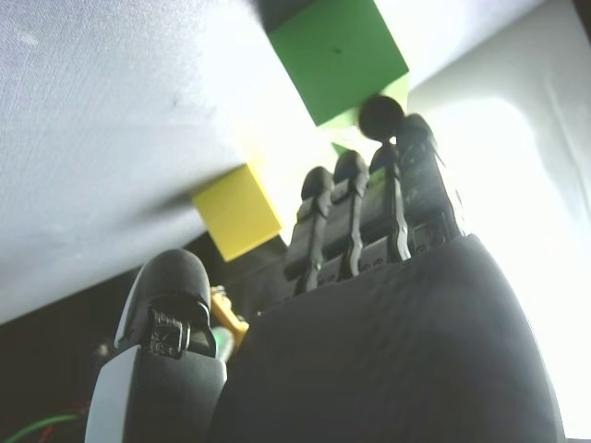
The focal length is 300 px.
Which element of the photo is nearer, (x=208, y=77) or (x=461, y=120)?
(x=208, y=77)

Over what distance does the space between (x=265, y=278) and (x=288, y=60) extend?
0.843m

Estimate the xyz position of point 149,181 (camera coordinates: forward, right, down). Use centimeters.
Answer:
(30.3, -16.6, -5.4)

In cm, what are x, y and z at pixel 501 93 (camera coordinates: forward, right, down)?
(52.6, 32.3, -24.8)

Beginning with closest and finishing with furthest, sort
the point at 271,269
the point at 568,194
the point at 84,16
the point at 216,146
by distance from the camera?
1. the point at 84,16
2. the point at 216,146
3. the point at 568,194
4. the point at 271,269

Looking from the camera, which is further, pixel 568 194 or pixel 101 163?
pixel 568 194

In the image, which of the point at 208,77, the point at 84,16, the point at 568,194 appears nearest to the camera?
the point at 84,16

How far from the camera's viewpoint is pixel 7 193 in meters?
0.196

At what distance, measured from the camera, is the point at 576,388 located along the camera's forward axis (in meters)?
0.682

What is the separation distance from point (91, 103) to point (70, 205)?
0.475 feet

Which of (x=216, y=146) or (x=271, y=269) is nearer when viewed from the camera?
(x=216, y=146)

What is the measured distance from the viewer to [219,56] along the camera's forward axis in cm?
17.8

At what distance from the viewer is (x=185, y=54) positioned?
16.1 centimetres

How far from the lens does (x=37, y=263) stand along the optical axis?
35.7 centimetres

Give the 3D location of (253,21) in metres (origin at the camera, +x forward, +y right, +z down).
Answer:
(0.167, -0.034, -0.118)

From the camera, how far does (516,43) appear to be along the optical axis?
1.615ft

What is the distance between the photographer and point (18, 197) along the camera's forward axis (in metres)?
0.206

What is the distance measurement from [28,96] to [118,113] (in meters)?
0.049

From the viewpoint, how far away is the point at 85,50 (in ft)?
0.419

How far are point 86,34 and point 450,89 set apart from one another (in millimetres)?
574

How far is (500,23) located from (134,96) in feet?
1.750

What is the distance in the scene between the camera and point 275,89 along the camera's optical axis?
26.2 centimetres

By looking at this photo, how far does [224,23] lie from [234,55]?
0.098ft
